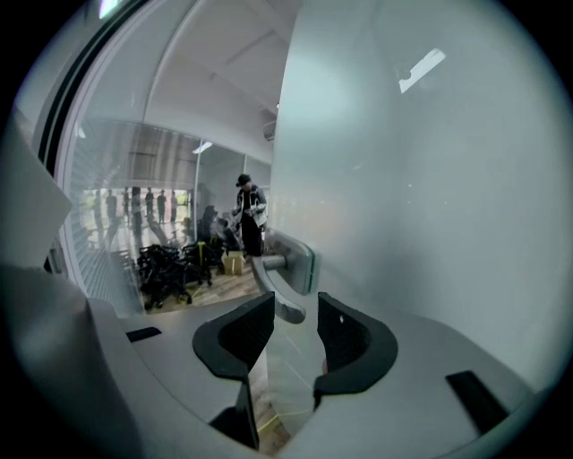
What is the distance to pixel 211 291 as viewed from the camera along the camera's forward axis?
4.143 ft

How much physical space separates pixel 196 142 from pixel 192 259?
1875 millimetres

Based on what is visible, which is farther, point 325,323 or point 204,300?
point 204,300

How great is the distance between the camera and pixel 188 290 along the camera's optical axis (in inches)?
45.93

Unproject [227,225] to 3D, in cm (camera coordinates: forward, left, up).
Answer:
(215.5, 102.7, 2.9)

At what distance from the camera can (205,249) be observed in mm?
1565

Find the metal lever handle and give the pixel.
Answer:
(278, 300)

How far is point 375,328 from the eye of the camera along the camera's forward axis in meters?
0.049

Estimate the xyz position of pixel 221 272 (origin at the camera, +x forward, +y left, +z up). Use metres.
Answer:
(1.700, 0.929, -0.632)

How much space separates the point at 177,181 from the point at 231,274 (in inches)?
64.49

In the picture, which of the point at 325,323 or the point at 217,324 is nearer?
the point at 217,324

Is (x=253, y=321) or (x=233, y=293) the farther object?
(x=233, y=293)

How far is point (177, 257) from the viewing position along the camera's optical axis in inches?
54.28

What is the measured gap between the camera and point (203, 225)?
6.806 ft

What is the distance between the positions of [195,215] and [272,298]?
7.962 ft

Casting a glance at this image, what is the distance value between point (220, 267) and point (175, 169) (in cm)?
164.8

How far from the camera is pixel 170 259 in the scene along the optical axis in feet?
4.010

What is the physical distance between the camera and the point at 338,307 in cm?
7.2
